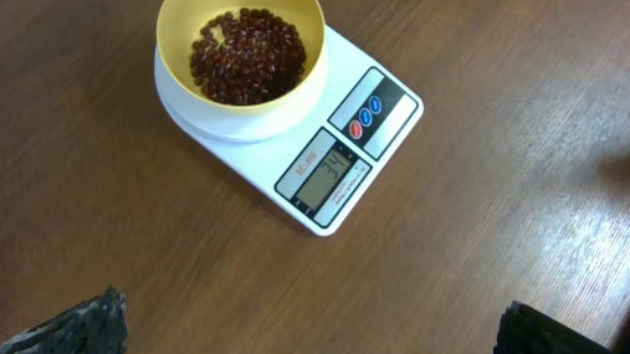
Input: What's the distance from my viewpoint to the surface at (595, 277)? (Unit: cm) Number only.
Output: 35.3
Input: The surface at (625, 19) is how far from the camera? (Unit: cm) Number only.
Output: 41.5
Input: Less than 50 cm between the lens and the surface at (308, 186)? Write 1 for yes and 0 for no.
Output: 1
